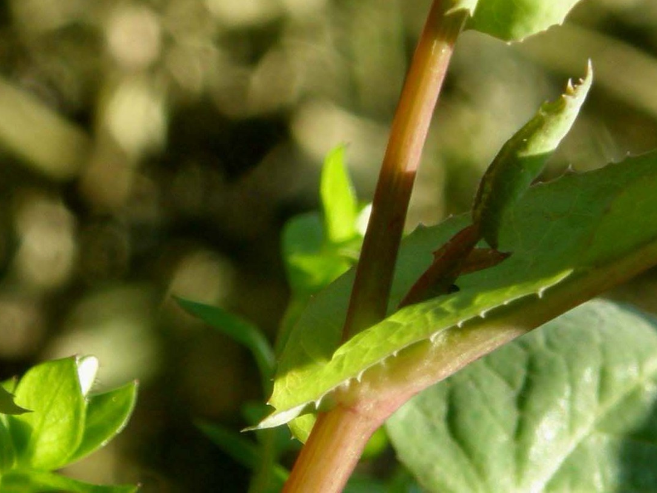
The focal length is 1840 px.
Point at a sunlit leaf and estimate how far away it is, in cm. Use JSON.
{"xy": [105, 418], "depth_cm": 20.8}
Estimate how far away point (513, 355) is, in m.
0.25
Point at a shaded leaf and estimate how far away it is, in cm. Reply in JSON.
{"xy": [525, 159], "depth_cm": 19.0}
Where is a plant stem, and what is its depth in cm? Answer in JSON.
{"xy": [400, 167], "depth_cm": 19.6}
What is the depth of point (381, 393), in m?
0.20
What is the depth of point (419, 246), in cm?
21.9
